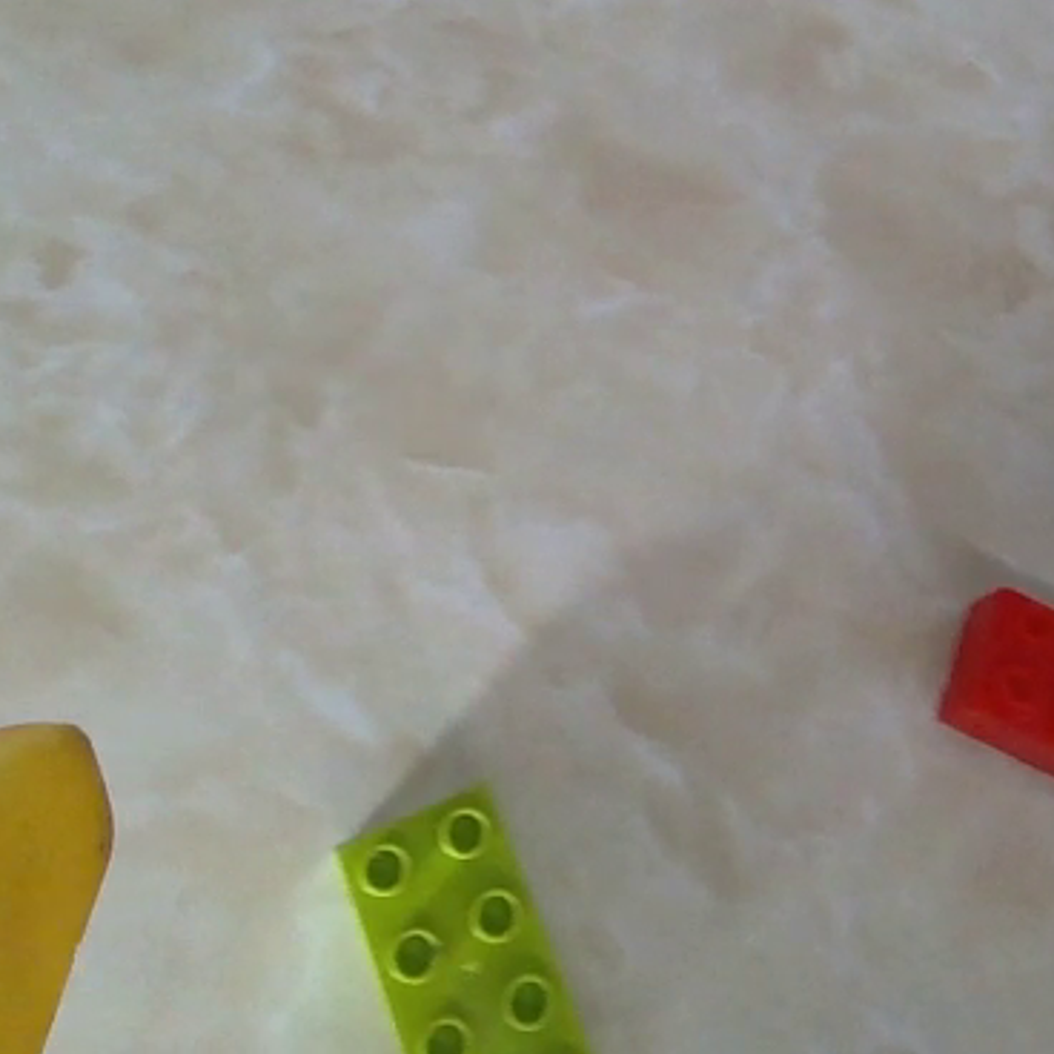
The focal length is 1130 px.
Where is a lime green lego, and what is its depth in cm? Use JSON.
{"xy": [456, 935], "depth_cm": 21.1}
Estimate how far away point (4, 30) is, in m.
0.30
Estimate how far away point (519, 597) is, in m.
0.26
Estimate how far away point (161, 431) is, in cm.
25.9
